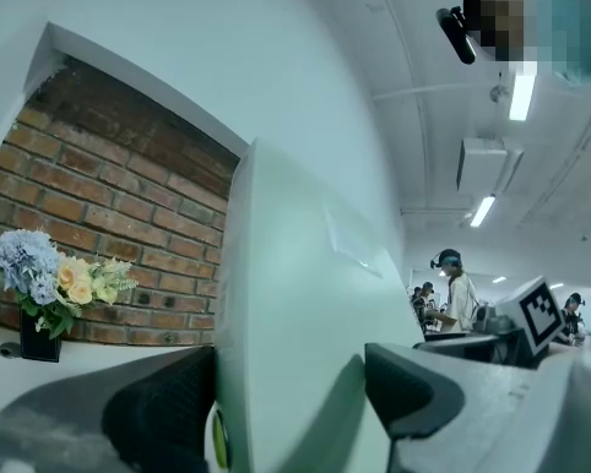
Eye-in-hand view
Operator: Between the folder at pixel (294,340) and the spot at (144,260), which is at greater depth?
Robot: spot at (144,260)
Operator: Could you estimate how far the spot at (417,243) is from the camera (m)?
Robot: 4.074
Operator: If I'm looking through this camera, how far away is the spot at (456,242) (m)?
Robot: 3.509
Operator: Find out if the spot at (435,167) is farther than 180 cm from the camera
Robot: yes
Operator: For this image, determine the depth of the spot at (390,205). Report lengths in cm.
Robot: 237.8
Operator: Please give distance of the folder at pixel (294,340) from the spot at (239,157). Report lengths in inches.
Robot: 25.4
